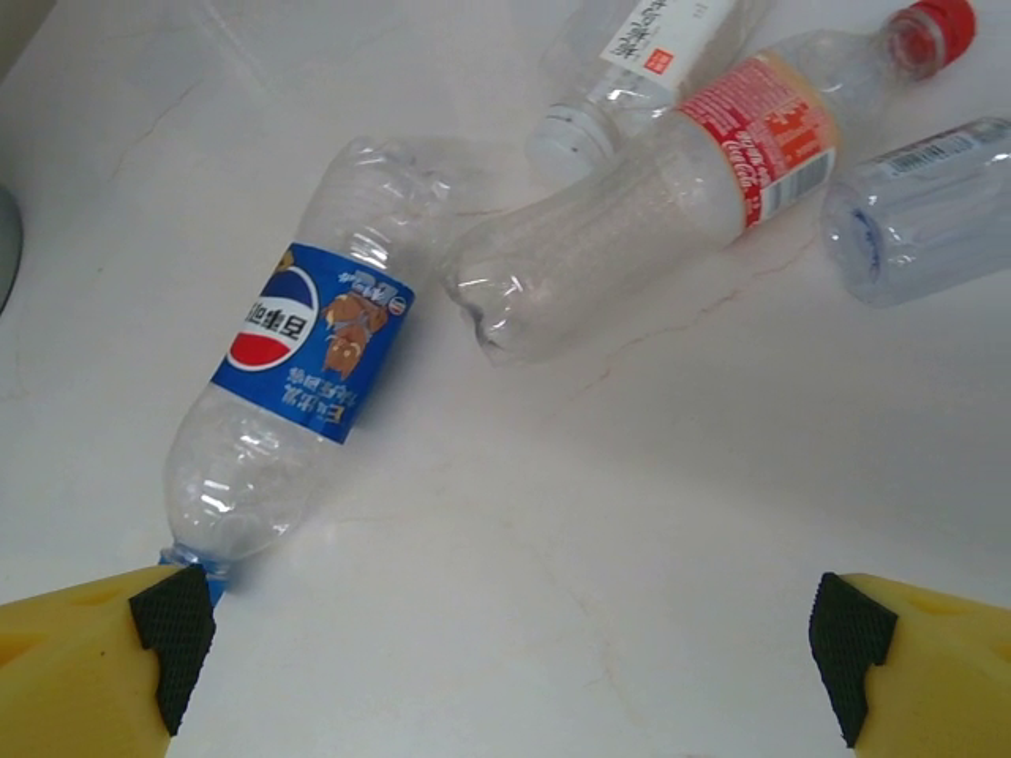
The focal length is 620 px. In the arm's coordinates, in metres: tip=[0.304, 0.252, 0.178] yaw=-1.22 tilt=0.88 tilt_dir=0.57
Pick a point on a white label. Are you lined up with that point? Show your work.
White label: pixel (665, 35)
Where the gripper would land if lowered vertically: (615, 618)
Gap right in the image: about 0.042 m
Gap up in the image: about 0.237 m
Image right, in the arm's axes = (cos(yaw), sin(yaw)) = (cos(-1.22), sin(-1.22)) = (0.344, -0.939)
Image up, in the arm's axes = (-sin(yaw), cos(yaw)) = (0.939, 0.344)
Move = gap right * image right + gap up * image up = 0.042 * (0.344, -0.939) + 0.237 * (0.939, 0.344) = (0.237, 0.042) m
Target = tip + move = (0.304, 0.252) + (0.237, 0.042) = (0.541, 0.294) m
Length of the move = sqrt(0.237^2 + 0.042^2) = 0.241 m
Lined up (within 0.02 m)? 0.241 >= 0.02, so no
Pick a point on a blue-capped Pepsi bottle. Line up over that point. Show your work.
Blue-capped Pepsi bottle: pixel (289, 387)
Where the gripper would land if lowered vertically: (615, 618)
Gap right in the image: about -0.126 m
Gap up in the image: about 0.091 m
Image right, in the arm's axes = (cos(yaw), sin(yaw)) = (cos(-1.22), sin(-1.22)) = (0.344, -0.939)
Image up, in the arm's axes = (-sin(yaw), cos(yaw)) = (0.939, 0.344)
Move = gap right * image right + gap up * image up = -0.126 * (0.344, -0.939) + 0.091 * (0.939, 0.344) = (0.042, 0.150) m
Target = tip + move = (0.304, 0.252) + (0.042, 0.150) = (0.346, 0.402) m
Length of the move = sqrt(0.042^2 + 0.150^2) = 0.156 m
Lined up before moving (within 0.02 m)? 0.156 >= 0.02, so no
